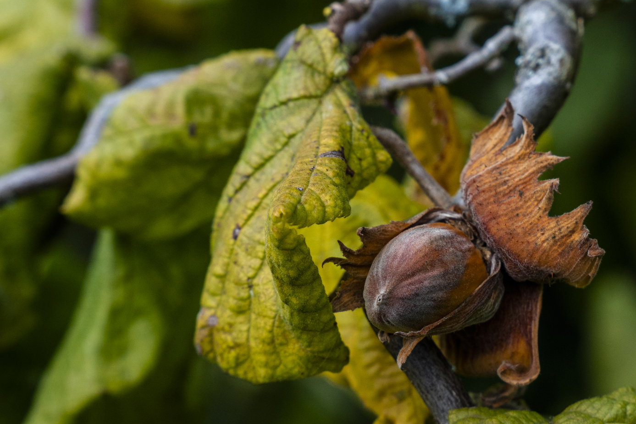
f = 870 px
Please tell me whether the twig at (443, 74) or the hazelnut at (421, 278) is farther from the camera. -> The twig
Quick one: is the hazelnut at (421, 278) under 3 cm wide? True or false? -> True
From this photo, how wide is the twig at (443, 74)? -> 0.3 cm
